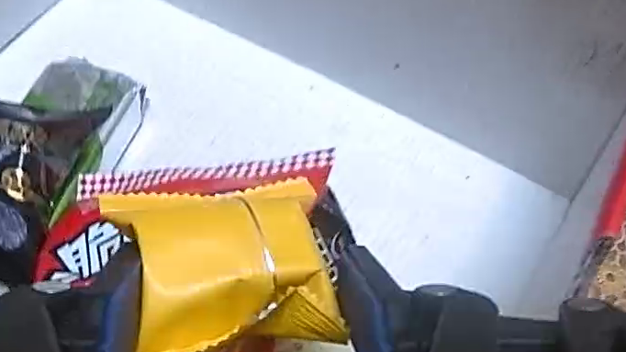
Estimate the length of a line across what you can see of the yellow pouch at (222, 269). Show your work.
Real size ≈ 3.0 cm
Edges: (212, 196), (232, 337)
Size in pixels = √((232 − 212)² + (337 − 196)²) = 142 px
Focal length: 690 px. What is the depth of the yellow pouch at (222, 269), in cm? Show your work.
Depth = focal length × real size ÷ size in pixels = 690 × 3.0 ÷ 142 = 14.6 cm
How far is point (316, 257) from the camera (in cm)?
13.8
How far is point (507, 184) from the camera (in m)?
0.270
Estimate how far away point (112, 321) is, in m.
0.101
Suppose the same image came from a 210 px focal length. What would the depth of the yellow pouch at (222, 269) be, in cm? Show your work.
Depth = focal length × real size ÷ size in pixels = 210 × 3.0 ÷ 142 = 4.4 cm
